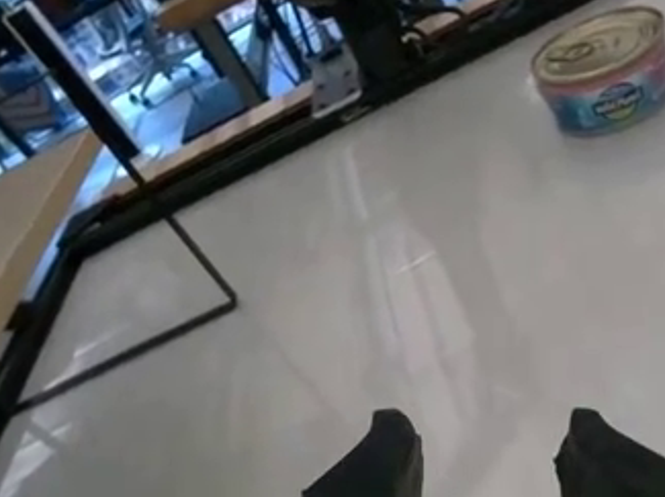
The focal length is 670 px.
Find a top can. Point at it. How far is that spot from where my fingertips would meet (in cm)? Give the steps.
Where the fingertips would meet: pixel (487, 447), depth ≈ 11.0 cm
Top can: pixel (608, 41), depth ≈ 41.6 cm
Forward = object depth - fingertip depth = 41.6 - 11.0 = 30.6 cm
Right of the fingertips ≈ 10.5 cm
Down from the fingertips ≈ -20.2 cm
Straight-line distance = √(forward² + right² + down²) = √(30.6² + 10.5² + (-20.2)²) = 38.1 cm
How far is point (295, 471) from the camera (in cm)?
33.1
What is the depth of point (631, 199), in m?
0.368
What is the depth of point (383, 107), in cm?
61.5
